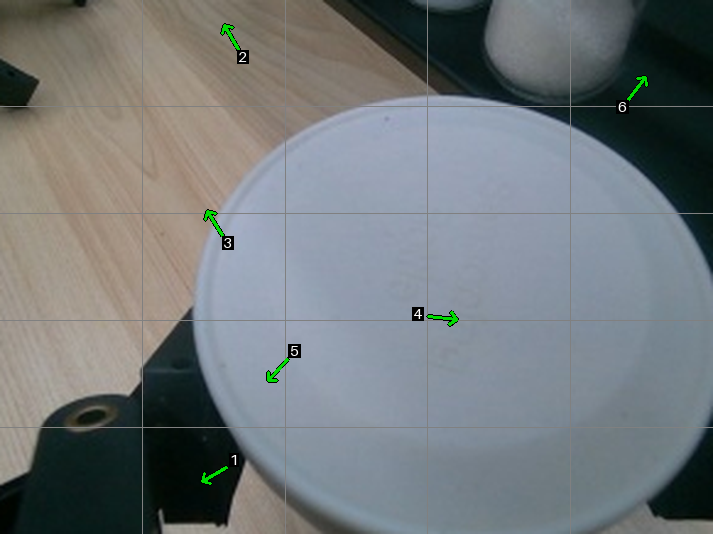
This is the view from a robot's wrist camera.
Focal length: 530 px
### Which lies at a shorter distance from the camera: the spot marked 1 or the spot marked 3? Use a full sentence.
Weighing the spot marked 1 against the spot marked 3 for camera distance, the nearer is the spot marked 1.

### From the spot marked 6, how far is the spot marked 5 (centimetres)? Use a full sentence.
distance from the spot marked 6 to the spot marked 5 is roughly 27 cm

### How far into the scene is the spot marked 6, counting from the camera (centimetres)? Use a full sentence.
Measured from the camera, the spot marked 6 is 26 cm away.

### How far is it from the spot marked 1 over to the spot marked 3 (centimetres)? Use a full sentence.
Measured point to point, the spot marked 1 and the spot marked 3 are 17 cm apart.

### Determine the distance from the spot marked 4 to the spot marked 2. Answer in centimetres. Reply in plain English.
Straight-line distance, the spot marked 4 to the spot marked 2: 29 cm.

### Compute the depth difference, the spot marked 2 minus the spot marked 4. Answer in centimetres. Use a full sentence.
The depth offset of the spot marked 2 relative to the spot marked 4 is 23 cm.

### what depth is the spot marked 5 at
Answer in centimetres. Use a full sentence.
The camera sees the spot marked 5 at a depth of 7 cm.

